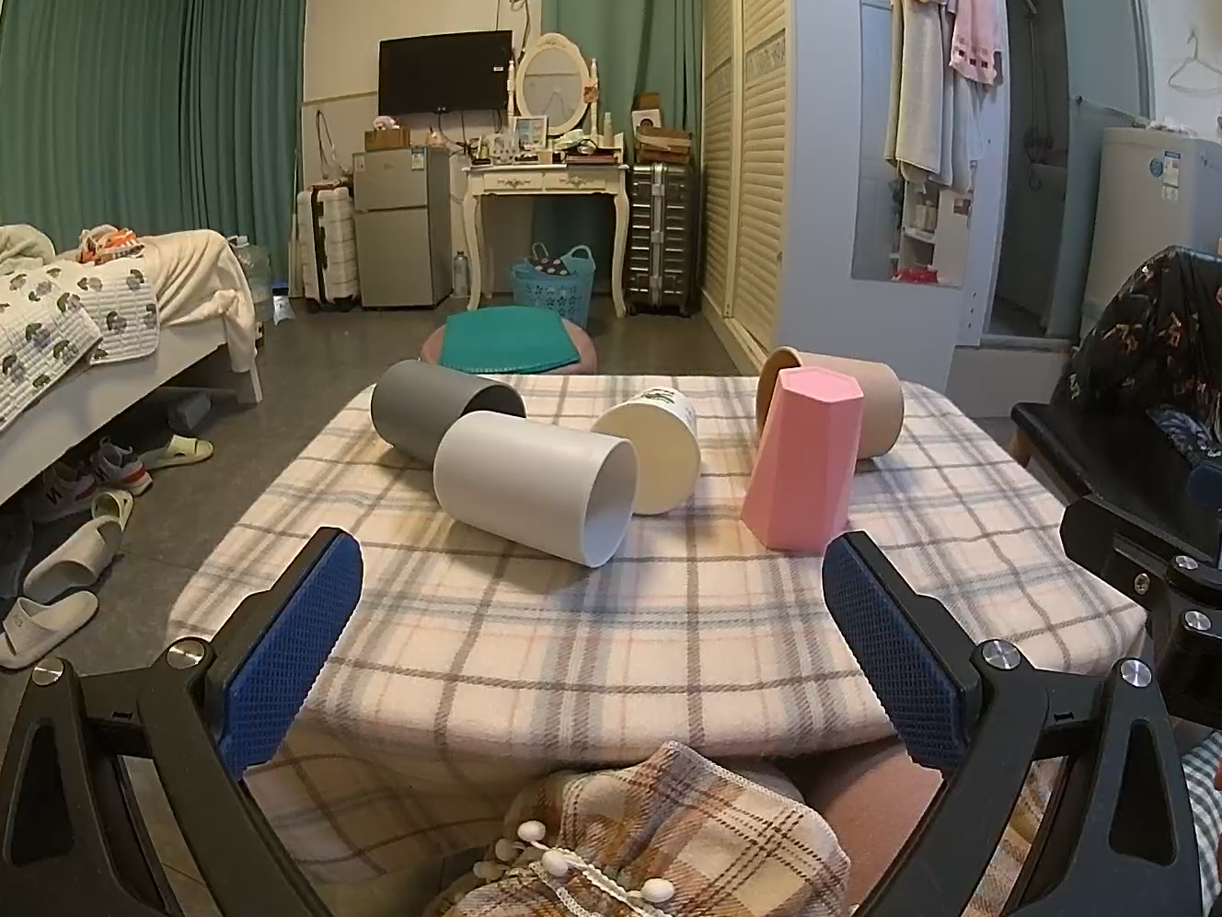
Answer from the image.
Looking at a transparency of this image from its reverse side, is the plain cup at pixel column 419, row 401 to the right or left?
Right.

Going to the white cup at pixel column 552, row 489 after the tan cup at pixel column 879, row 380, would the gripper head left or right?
Left.

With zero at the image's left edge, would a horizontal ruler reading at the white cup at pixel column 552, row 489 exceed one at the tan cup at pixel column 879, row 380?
No.

